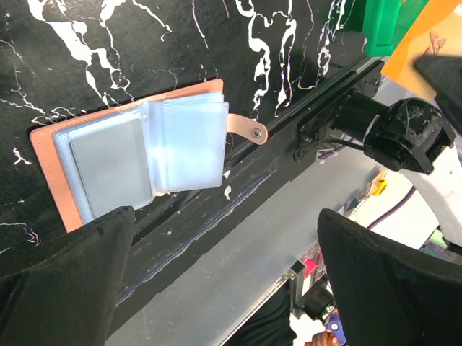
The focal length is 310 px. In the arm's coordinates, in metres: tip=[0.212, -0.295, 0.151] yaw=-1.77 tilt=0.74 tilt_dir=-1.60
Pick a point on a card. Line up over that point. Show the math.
Card: pixel (450, 25)
Spot straight below the gripper: (101, 104)
Error right in the image: about 0.262 m
Error up in the image: about 0.029 m
Image right, in the arm's axes = (cos(yaw), sin(yaw)) = (cos(-1.77), sin(-1.77)) = (-0.198, -0.980)
Image up, in the arm's axes = (-sin(yaw), cos(yaw)) = (0.980, -0.198)
Move = error right * image right + error up * image up = 0.262 * (-0.198, -0.980) + 0.029 * (0.980, -0.198) = (-0.023, -0.263) m
Target = tip + move = (0.212, -0.295) + (-0.023, -0.263) = (0.189, -0.558) m
Length of the move = sqrt((-0.023)^2 + (-0.263)^2) = 0.264 m
Lined up already (within 0.02 m)? 0.264 >= 0.02, so no
